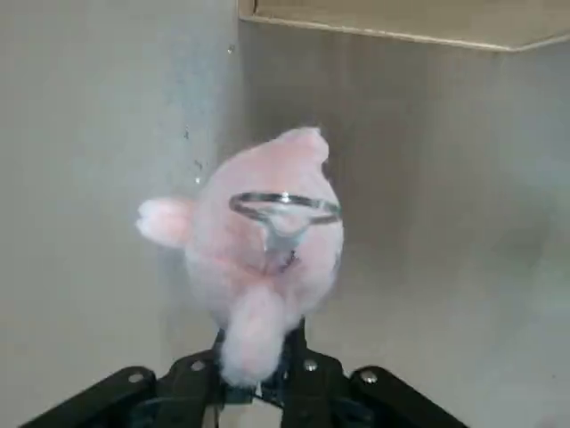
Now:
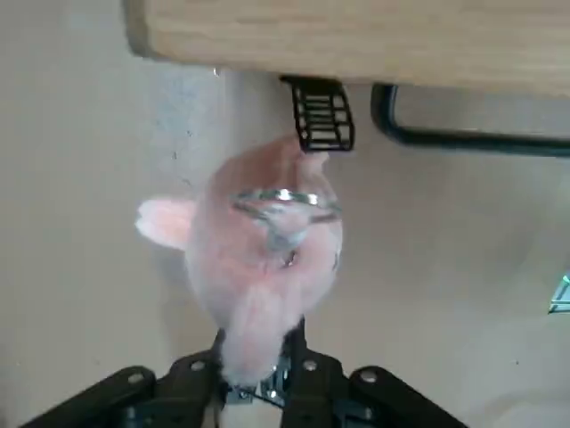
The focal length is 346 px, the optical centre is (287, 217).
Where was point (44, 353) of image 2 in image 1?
[18, 382]
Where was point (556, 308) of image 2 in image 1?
out of view
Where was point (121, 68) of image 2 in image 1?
[138, 46]
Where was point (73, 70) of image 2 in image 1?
[89, 47]
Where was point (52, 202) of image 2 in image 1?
[52, 189]
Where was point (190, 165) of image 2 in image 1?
[201, 147]
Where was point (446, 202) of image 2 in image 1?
[459, 187]
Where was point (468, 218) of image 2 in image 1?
[483, 204]
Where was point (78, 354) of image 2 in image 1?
[61, 381]
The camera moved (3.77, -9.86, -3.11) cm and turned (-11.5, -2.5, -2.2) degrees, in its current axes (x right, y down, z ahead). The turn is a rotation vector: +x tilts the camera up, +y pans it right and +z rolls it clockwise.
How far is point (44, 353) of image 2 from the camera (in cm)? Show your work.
Same point in image 1: (18, 382)
Lens distortion: small
Without the rotation = (18, 382) rotated by (11.5, 2.5, 2.2) degrees = (54, 291)
Disparity in y = 291 - 353 = -62 px
Pixels from centre = 291 - 217 = 74 px
Depth = (focal length * move down - pixels from centre * move ahead) / disparity = (346 * (-9.86) - 74 * (-3.11)) / (-62) = (-3411.56 - (-230.14)) / (-62) = -3181.42 / (-62) = 51.3 cm
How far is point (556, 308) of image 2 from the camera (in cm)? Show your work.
Same point in image 1: out of view, so can't triangulate
Depth ≈ 56.6 cm
